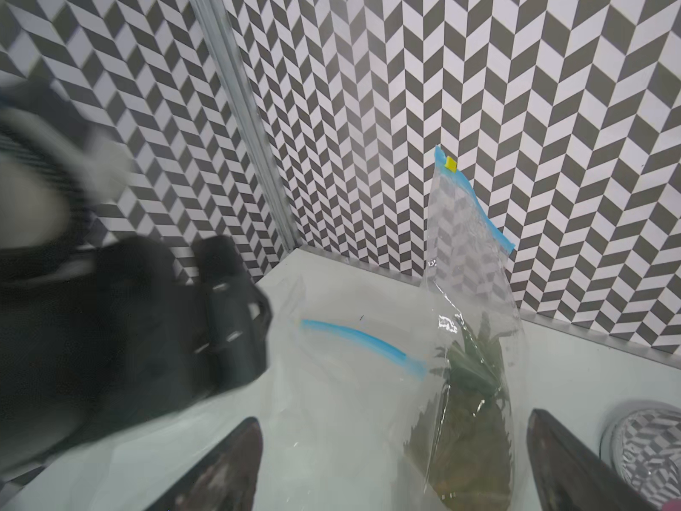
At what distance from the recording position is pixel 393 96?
14.78 inches

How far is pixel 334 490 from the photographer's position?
293 mm

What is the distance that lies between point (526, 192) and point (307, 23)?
0.352m

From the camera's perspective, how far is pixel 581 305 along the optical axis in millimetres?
373

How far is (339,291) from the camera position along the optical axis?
54.2 cm

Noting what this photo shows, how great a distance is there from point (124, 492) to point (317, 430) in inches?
8.51

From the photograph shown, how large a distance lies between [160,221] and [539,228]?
57.6cm

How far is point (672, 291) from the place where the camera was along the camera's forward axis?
30.3cm

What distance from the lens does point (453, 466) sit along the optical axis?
283mm

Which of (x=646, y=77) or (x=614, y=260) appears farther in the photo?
(x=614, y=260)

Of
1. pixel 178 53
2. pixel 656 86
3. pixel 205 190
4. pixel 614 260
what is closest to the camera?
pixel 656 86

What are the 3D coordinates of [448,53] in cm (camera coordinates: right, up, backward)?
(12.3, 21.1, -31.4)

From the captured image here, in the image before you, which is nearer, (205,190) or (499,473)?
(499,473)

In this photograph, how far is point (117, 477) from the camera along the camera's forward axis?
348mm

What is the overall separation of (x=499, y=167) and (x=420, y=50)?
16.0cm

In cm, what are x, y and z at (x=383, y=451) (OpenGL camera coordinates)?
(4.9, -20.3, -31.0)

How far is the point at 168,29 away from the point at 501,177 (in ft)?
1.622

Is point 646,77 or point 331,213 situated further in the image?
point 331,213

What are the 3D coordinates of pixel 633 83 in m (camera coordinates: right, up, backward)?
(0.272, 0.150, -0.241)

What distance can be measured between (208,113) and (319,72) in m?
0.211

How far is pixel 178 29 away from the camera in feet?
1.455

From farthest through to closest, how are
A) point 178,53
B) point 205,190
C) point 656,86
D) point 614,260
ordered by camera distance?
point 205,190, point 178,53, point 614,260, point 656,86

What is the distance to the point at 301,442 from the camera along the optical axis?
1.099ft
